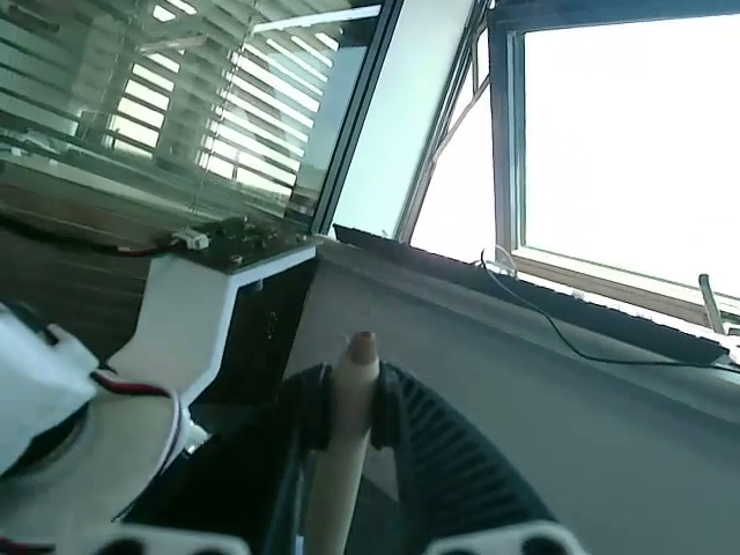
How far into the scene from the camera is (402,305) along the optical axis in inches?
26.48

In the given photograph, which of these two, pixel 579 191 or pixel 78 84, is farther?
pixel 579 191

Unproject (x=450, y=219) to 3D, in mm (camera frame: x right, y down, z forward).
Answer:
(133, -117, 1037)

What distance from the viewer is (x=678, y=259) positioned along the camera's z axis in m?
0.857

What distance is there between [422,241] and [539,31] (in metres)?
0.430

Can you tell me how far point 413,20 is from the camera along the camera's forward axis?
89.6 cm

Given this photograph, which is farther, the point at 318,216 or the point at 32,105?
the point at 318,216

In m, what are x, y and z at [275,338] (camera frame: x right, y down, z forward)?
(-0.170, 0.095, 0.818)

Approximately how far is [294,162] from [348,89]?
153 mm

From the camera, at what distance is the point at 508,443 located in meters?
0.535

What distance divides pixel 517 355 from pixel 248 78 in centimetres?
54.7

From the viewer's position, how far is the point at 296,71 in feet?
2.647

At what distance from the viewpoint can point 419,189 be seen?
984 mm

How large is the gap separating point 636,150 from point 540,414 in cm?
56.2

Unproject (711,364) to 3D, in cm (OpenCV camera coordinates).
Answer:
(25.3, 6.7, 40.4)

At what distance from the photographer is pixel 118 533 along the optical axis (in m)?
0.069

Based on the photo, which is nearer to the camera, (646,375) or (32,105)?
(646,375)

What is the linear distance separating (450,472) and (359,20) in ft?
2.904

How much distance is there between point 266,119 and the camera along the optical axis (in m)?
0.791

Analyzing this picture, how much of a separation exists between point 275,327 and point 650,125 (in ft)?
2.231

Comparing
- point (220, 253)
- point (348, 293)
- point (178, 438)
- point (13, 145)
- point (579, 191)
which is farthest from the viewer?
point (579, 191)

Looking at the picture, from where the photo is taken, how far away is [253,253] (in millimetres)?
161

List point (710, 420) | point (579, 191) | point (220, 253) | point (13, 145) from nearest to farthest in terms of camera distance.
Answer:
point (220, 253), point (710, 420), point (13, 145), point (579, 191)
